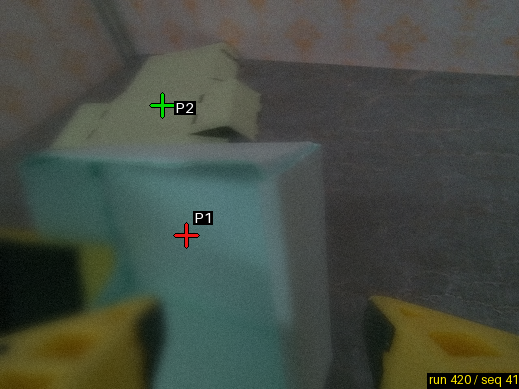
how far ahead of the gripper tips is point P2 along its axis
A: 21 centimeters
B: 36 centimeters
B: 36 centimeters
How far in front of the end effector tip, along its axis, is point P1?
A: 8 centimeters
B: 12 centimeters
A: 8 centimeters
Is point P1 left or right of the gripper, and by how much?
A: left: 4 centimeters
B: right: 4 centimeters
A: left: 4 centimeters
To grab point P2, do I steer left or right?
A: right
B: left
B: left
